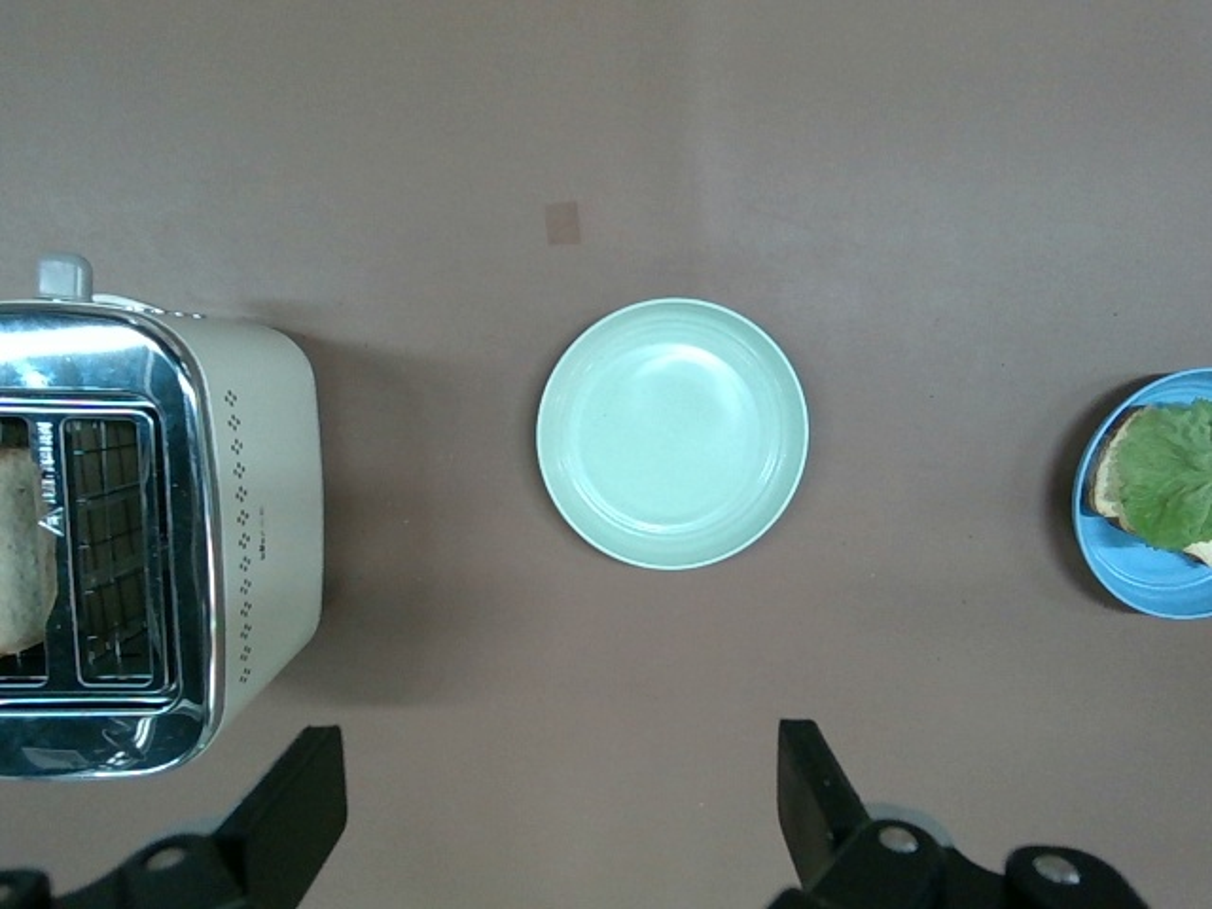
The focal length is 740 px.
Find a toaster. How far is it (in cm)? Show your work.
Location: (249, 514)
Edge pixels: (161, 311), (161, 771)
Span in the image = 771 - 311 = 460 px
True span: about 24.4 cm
Depth = focal length * true span / span in the image = 740 * 24.4 / 460 = 39.3 cm
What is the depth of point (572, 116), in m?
0.52
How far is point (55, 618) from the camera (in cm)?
37.2
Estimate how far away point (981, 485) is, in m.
0.58
